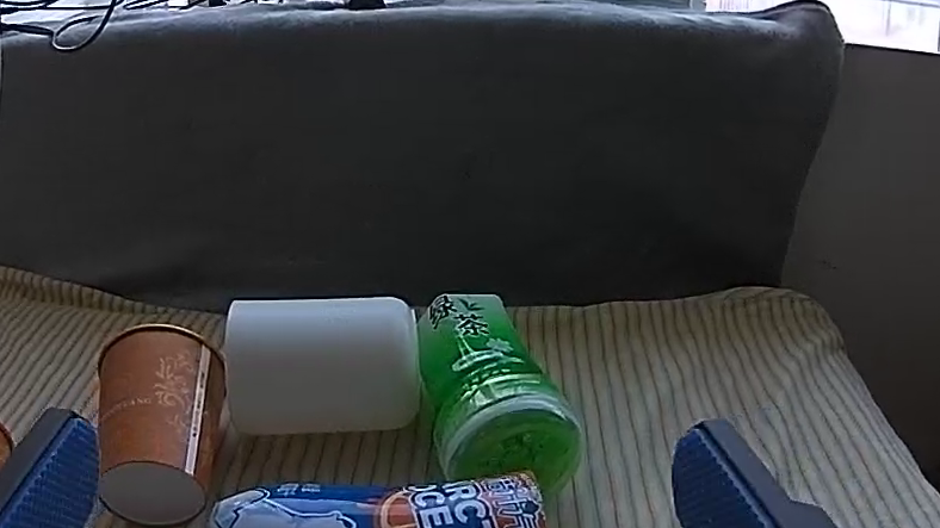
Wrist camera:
Which would a lidar pulse from the camera bounce back from later: the green bottle at <503, 420> or the grey backrest at <524, 150>?
[a] the green bottle
[b] the grey backrest
[b] the grey backrest
Which piece, right or left, would the grey backrest at <524, 150> land in if the picture were sliced top to bottom at a point between the grey backrest at <524, 150> and the white cylinder at <311, 366>?
[a] right
[b] left
[a] right
Which side of the image, right or left, is nearer to the white cylinder at <311, 366>?
[a] left
[b] right
[a] left
Zoomed in at the top of this image and scrolling down, which of the grey backrest at <524, 150> or the green bottle at <503, 420> comes into view first?
[a] the grey backrest
[b] the green bottle
[a] the grey backrest
